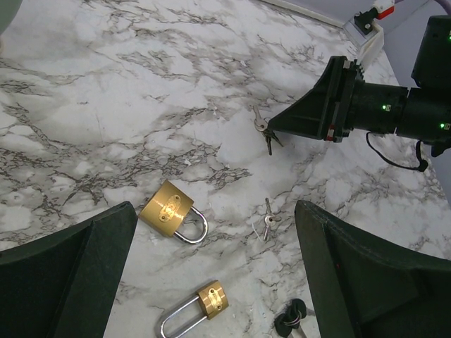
[request] Gripper needs to go left or right to reach the large brass padlock @ [168, 210]?
[reply] left
[request] depth of the large brass padlock @ [168, 210]
Measure in centimeters. Leave out the unit.
[reply] 28.2
[request] Along the gripper's axis, how far is the lone thin key @ [268, 220] ahead of the jaws (centimeters)? Leave out the unit.
[reply] 10.2
[request] is the lone thin key @ [268, 220] more right than the gripper fingers
Return a boolean.
[reply] True
[request] What lateral correction lines the TCP up with the small brass padlock @ [211, 299] (centimeters)?
[reply] 0.9 left
